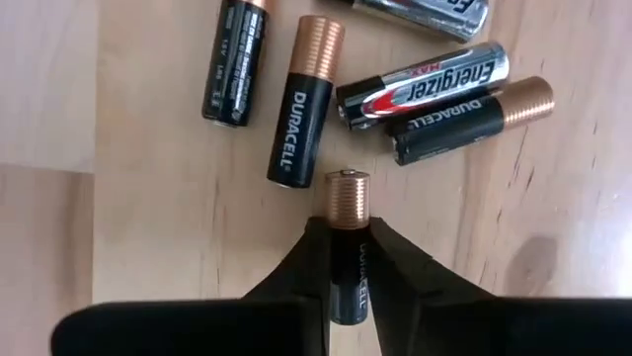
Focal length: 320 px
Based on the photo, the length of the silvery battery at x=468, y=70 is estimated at 4.6 centimetres.
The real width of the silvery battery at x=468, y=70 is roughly 1.1 centimetres.
